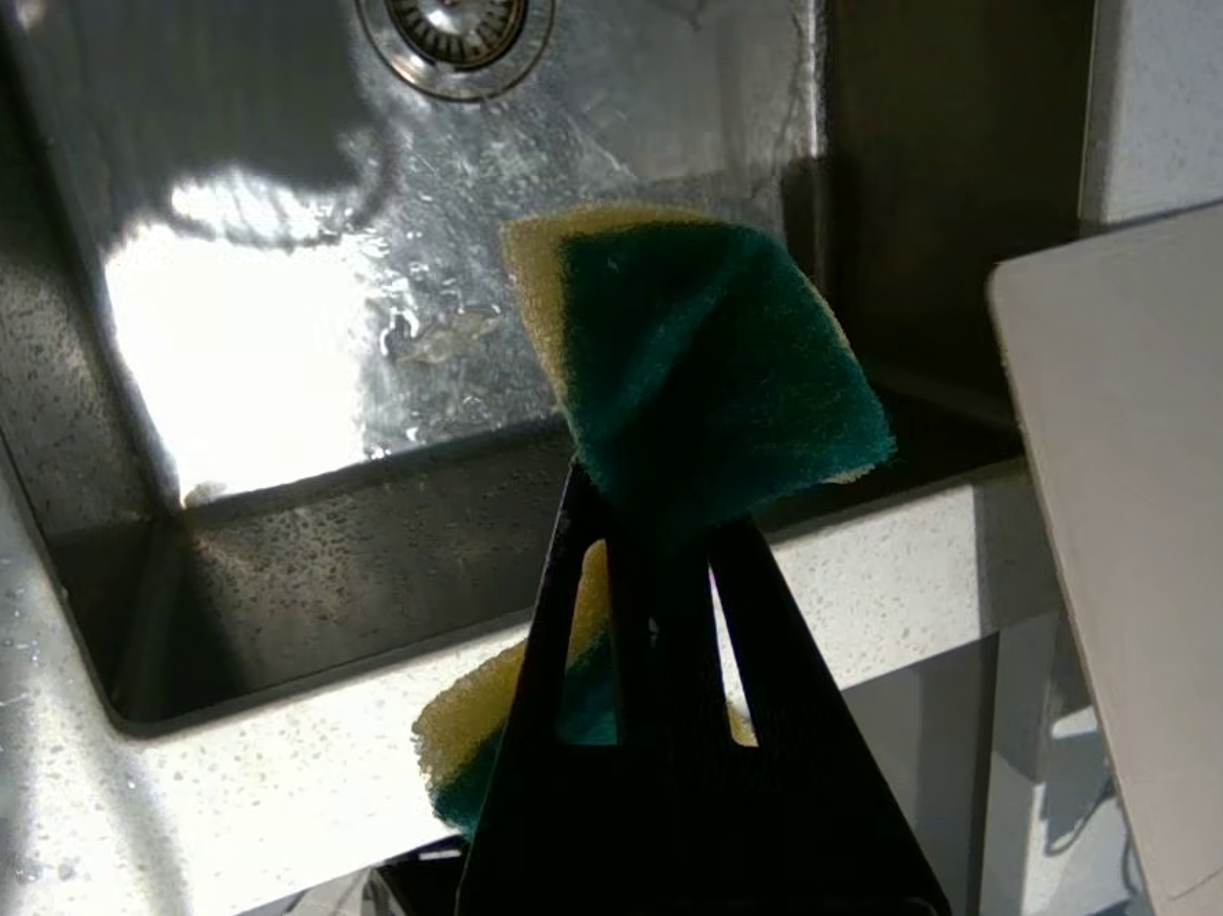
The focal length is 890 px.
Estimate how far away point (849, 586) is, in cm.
46.3
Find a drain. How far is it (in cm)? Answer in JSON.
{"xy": [461, 46], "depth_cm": 51.6}
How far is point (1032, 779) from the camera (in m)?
0.597
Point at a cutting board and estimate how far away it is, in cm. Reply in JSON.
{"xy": [1176, 325], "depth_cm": 41.6}
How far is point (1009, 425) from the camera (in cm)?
51.5
